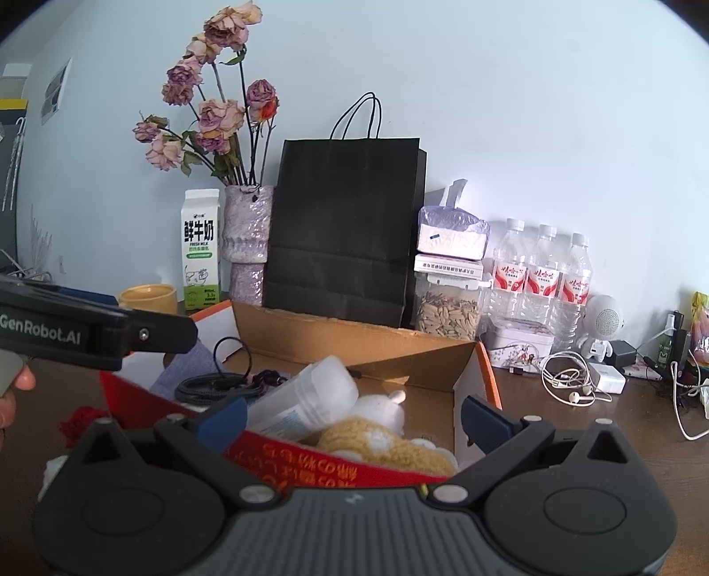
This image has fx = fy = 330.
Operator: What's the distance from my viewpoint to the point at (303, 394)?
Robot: 9 inches.
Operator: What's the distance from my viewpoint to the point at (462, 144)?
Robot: 20 inches.
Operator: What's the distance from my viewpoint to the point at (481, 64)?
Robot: 18 inches.
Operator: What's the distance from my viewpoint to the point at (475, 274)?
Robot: 17 inches.
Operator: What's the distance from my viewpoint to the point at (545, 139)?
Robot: 18 inches.
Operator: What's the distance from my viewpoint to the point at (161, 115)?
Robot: 28 inches.
